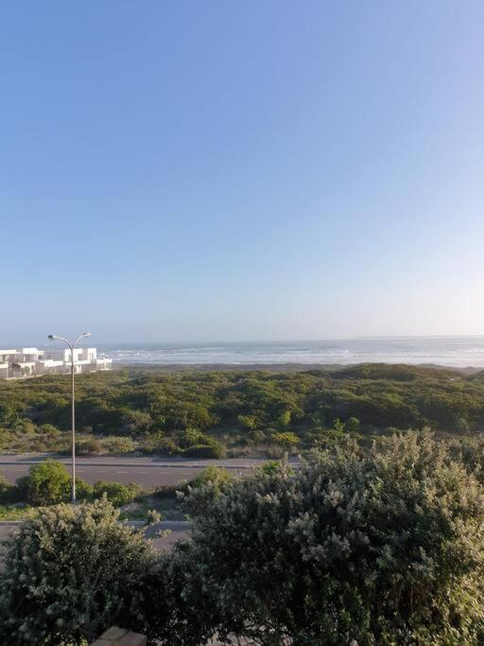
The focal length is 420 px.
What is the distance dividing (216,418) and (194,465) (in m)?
9.79

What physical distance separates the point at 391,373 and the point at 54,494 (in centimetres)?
3755

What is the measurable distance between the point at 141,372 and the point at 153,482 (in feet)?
183

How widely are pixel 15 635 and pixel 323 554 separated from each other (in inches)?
124

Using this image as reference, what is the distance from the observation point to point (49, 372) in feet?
230

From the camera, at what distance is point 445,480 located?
14.3 ft

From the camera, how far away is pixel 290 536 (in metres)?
4.18

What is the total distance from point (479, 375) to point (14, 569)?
153 feet

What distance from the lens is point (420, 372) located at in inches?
1734

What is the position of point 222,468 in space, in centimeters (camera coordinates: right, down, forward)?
(-84, 629, 1811)

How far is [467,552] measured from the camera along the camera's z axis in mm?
3746

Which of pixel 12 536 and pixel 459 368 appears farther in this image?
pixel 459 368

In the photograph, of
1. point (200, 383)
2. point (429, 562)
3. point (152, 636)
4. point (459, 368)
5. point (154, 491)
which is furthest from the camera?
point (459, 368)

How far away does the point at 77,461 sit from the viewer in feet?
71.9

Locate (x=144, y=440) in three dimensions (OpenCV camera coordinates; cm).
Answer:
(-621, 744, 2661)

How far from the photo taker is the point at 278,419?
2928 cm

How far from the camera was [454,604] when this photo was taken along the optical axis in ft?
13.5

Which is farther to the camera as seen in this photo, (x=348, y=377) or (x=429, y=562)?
(x=348, y=377)

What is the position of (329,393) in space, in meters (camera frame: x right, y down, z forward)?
(7.23, 5.86, 34.66)

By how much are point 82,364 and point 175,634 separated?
245 ft

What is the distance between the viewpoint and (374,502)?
4.17 metres

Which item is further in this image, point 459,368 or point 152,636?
point 459,368

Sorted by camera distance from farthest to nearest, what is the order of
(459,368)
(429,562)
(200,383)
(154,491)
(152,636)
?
(459,368) > (200,383) > (154,491) > (152,636) > (429,562)
